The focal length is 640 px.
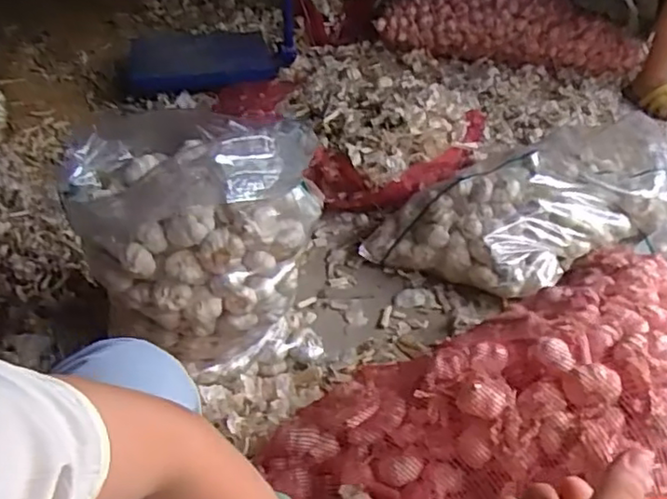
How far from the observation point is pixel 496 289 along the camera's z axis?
1151mm

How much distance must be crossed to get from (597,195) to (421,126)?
1.237ft

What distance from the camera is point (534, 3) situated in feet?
6.02

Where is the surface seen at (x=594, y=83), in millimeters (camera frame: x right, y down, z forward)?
(725, -461, 1786)

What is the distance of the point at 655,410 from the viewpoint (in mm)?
662

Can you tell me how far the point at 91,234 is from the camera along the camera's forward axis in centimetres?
73.7

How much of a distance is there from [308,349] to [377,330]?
0.15m

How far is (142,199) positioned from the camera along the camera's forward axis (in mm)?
709

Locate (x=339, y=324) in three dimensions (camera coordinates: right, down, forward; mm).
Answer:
(11, 131, 1124)

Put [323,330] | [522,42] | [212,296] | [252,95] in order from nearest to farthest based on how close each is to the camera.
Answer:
[212,296], [323,330], [252,95], [522,42]

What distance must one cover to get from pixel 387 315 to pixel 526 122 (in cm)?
77.6

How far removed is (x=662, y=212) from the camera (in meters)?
1.30

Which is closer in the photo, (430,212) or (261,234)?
(261,234)

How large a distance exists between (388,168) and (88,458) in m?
1.04

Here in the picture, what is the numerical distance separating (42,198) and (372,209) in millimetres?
665

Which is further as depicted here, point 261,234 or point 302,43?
point 302,43

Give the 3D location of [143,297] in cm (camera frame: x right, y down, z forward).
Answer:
(-23.3, 5.9, 79.0)

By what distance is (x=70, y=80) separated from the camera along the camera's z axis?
1769mm

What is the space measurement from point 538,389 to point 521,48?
56.85 inches

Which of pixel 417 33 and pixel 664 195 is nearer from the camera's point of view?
pixel 664 195

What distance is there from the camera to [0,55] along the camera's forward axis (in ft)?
5.99

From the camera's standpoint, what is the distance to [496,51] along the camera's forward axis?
1.92m

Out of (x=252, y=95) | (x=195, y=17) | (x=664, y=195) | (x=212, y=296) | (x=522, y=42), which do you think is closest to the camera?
(x=212, y=296)
